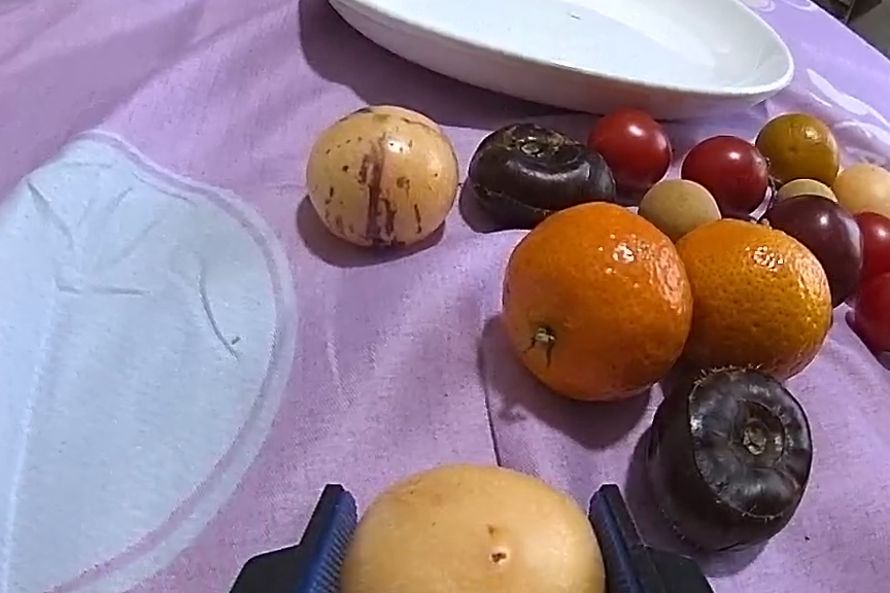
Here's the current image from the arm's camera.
If this photo were flipped top-to-bottom, which side of the speckled yellow fruit at <381, 175> would the red tomato at <725, 166> be on: right or left?
[A] left
[B] right
Answer:
B
If this photo were flipped vertically, top to bottom, would the speckled yellow fruit at <381, 175> be on the right or left side of the red tomato at <725, 166>?
[A] left
[B] right
Answer:
A
